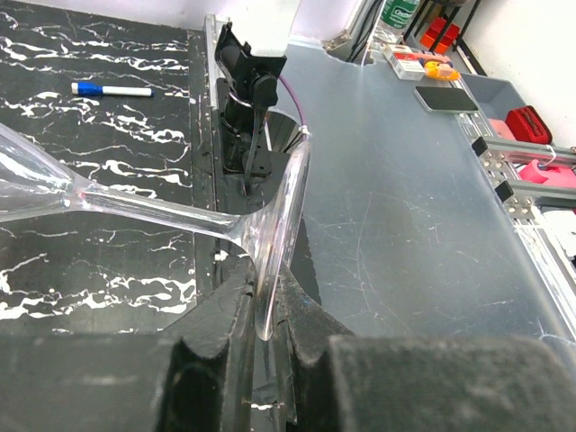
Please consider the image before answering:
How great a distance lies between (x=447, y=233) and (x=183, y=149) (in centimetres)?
41.9

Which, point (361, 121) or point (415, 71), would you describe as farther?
point (415, 71)

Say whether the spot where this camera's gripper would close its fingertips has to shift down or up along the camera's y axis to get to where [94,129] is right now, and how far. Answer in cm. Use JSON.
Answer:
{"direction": "up", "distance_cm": 13.5}

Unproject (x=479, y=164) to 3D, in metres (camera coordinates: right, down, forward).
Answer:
(0.361, -0.098, 0.750)

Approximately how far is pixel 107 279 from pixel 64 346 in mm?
413

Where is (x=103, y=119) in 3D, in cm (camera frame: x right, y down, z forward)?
(-25.4, -13.3, 52.3)

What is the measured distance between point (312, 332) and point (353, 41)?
0.815m

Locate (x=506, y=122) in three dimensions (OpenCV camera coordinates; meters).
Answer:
(1.281, -0.547, 2.337)

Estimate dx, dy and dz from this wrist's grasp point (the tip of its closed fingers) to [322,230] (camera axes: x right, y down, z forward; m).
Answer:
(0.056, 0.001, 0.385)

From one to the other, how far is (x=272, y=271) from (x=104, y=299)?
1.092 ft

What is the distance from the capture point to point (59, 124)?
0.495m

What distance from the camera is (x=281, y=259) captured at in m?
0.124

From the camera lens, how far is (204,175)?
0.524 metres

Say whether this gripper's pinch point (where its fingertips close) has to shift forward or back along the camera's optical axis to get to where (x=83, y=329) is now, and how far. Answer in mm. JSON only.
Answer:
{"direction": "forward", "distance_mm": 219}

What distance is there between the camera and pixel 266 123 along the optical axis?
2.033 feet

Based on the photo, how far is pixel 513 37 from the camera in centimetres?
248.4

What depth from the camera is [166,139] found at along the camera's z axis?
0.537 m

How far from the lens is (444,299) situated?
21.18 inches

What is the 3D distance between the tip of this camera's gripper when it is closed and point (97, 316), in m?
0.304

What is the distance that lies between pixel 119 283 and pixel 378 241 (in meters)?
0.344

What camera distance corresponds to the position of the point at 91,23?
2.064 feet

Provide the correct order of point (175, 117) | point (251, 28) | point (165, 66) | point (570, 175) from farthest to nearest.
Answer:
point (570, 175)
point (165, 66)
point (175, 117)
point (251, 28)

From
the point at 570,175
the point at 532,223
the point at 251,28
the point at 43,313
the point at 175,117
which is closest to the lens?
the point at 43,313

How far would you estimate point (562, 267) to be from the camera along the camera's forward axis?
0.655 m

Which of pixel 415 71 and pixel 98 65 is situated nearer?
pixel 98 65

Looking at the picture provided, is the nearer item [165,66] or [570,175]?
[165,66]

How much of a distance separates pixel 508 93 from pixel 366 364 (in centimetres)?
290.1
